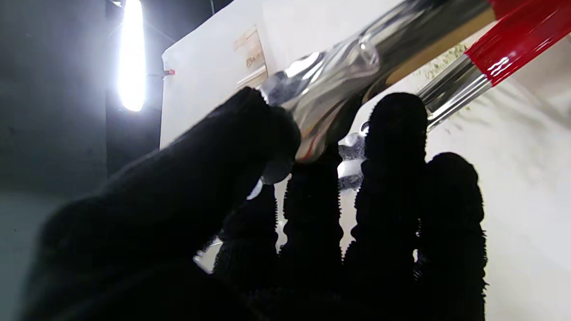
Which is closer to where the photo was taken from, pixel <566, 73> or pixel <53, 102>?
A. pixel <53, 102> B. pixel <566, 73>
B
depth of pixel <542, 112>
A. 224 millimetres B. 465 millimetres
B
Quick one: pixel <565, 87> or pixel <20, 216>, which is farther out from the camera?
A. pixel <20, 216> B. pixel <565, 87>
A
